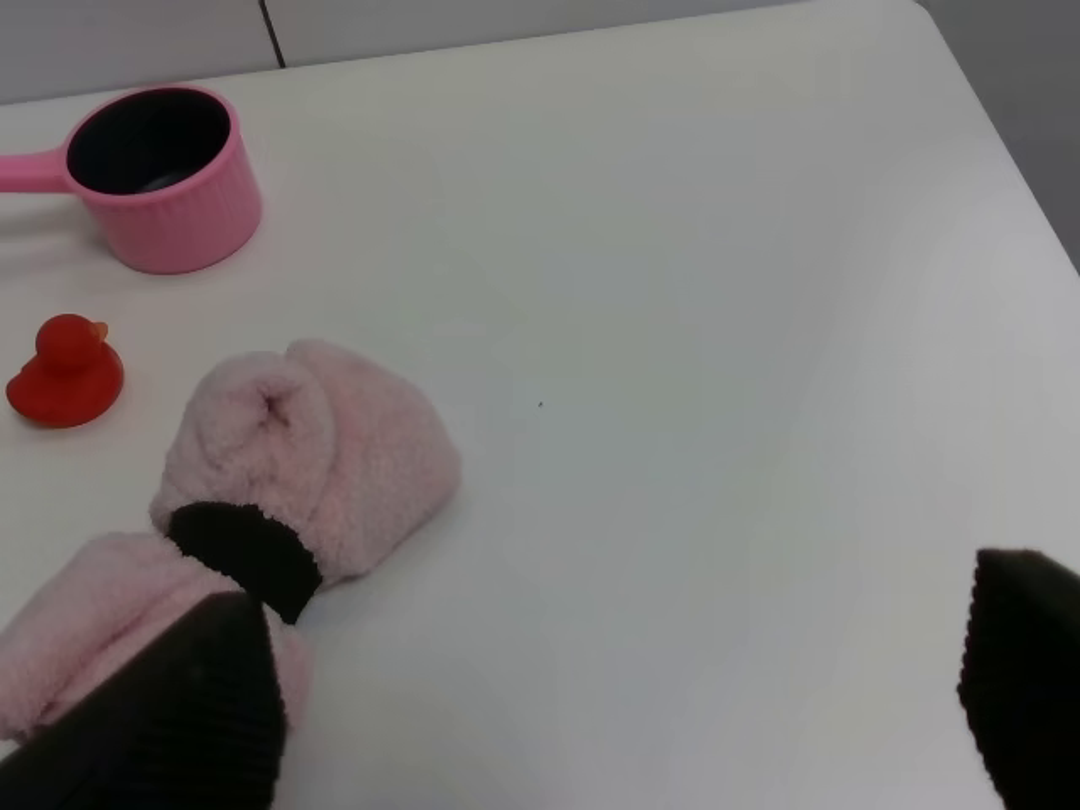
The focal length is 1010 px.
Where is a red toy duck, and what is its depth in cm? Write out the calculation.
Location: (73, 380)
Opposite edges: (42, 425), (101, 324)
Apparent size = √((101 − 42)² + (425 − 324)²) = 117 px
Real size ≈ 5.2 cm
Depth = focal length × real size ÷ apparent size = 1010 × 5.2 ÷ 117 = 44.9 cm
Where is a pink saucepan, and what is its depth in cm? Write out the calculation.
Location: (156, 161)
Opposite edges: (105, 106), (152, 273)
Apparent size = √((152 − 105)² + (273 − 106)²) = 173 px
Real size ≈ 8.8 cm
Depth = focal length × real size ÷ apparent size = 1010 × 8.8 ÷ 173 = 51.4 cm
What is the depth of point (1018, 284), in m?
0.483
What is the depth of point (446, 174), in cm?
56.6
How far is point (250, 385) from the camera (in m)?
0.359
